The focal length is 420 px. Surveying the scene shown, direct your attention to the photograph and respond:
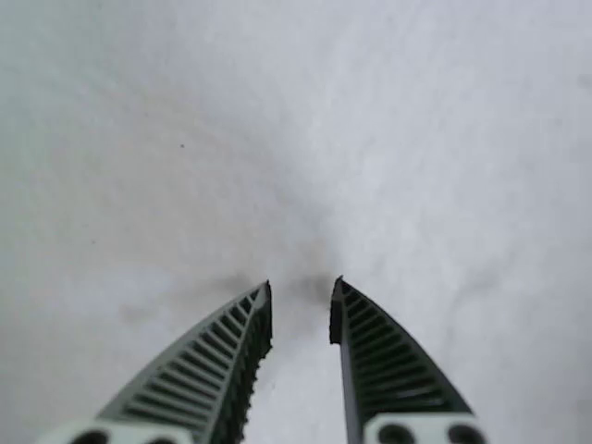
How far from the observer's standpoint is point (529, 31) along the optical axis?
11.9cm

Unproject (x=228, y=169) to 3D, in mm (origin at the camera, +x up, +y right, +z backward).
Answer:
(16, -20, -124)

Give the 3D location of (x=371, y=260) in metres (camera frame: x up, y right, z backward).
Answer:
(-0.011, 0.023, -0.128)

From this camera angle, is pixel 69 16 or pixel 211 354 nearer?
pixel 211 354

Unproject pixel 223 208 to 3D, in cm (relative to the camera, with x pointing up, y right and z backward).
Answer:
(0.5, -2.2, -12.6)

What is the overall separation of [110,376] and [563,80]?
163 mm

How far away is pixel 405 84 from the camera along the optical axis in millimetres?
121

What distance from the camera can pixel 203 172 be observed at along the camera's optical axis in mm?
124

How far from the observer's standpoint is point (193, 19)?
0.12 m

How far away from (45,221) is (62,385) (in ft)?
0.17

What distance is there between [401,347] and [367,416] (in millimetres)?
21

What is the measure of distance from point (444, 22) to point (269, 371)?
116mm

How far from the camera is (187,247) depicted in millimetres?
127

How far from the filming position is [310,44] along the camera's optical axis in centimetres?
11.9

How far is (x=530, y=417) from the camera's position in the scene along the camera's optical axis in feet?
0.45

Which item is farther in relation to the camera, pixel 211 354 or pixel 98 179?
pixel 98 179

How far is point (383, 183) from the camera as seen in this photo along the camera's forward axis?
12.5cm

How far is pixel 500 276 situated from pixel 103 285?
4.81 inches

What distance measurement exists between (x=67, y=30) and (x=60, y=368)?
0.10 metres

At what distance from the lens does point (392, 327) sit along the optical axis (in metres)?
0.10
